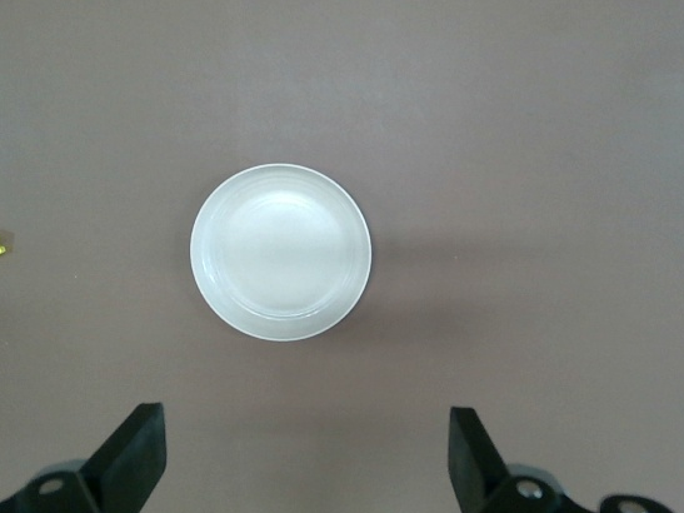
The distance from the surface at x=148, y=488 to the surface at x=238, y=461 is 507 mm.
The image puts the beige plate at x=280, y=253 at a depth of 550 mm.
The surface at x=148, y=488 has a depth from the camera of 137 mm.
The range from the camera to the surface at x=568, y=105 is 520 mm.
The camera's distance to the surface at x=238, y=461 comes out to 603 mm.
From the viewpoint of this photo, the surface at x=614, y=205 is 538 mm away.
